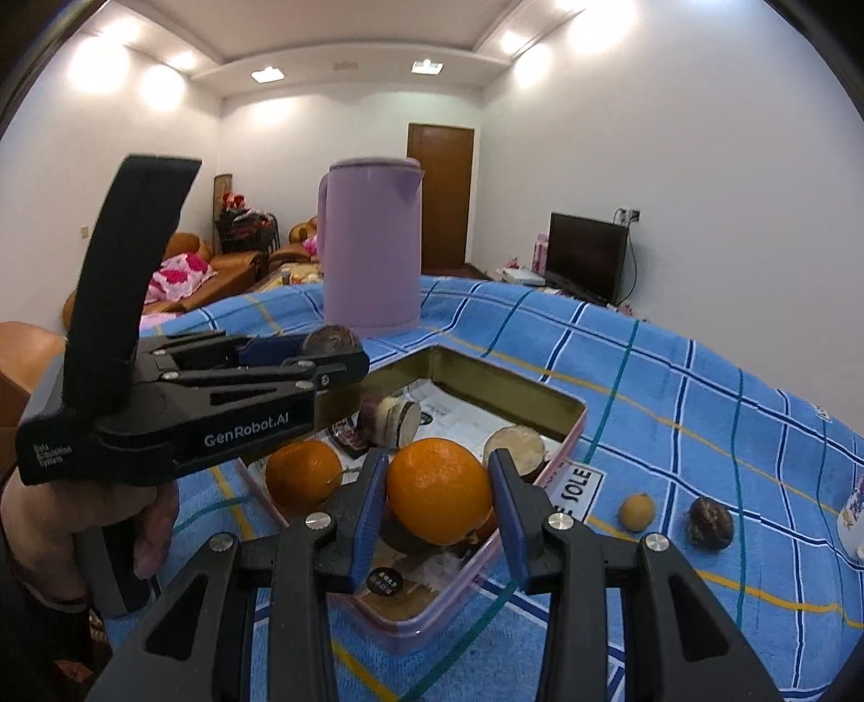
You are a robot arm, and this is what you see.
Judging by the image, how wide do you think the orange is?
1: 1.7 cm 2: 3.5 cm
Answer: 2
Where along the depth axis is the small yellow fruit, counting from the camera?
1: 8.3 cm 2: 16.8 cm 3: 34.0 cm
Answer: 2
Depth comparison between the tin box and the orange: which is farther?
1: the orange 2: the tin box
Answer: 2
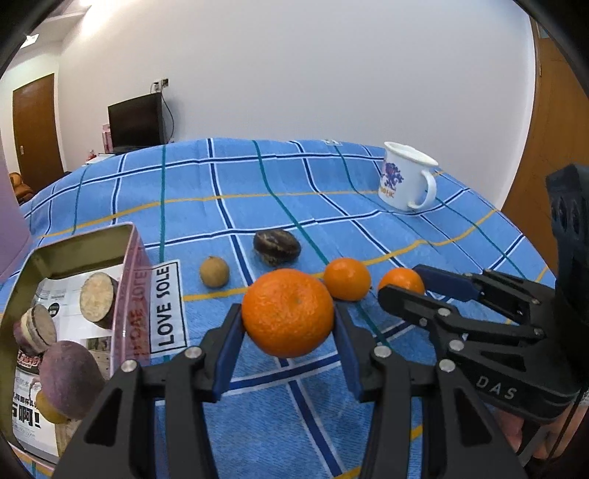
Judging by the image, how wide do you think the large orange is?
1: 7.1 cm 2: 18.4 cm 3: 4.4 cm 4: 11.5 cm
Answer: 3
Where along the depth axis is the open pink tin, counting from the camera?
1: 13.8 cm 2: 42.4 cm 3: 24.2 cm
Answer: 1
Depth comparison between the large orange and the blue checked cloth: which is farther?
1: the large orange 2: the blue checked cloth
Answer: 2
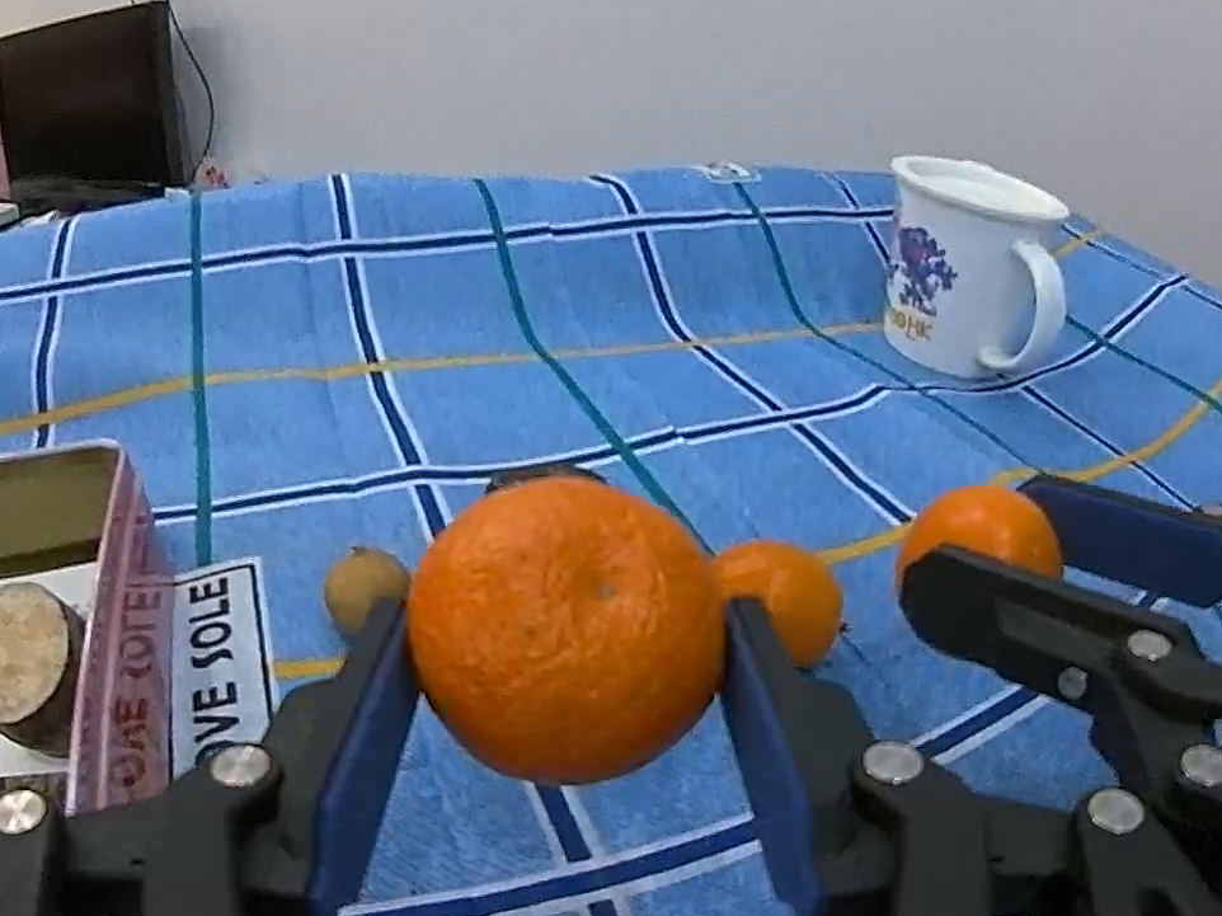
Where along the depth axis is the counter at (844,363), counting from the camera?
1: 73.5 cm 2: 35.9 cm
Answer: 2
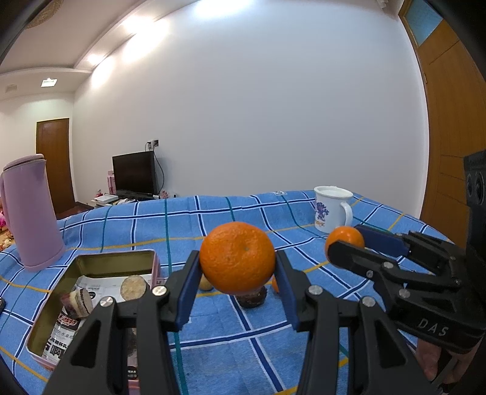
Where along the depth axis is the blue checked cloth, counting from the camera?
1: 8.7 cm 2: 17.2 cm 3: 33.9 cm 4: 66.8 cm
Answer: 2
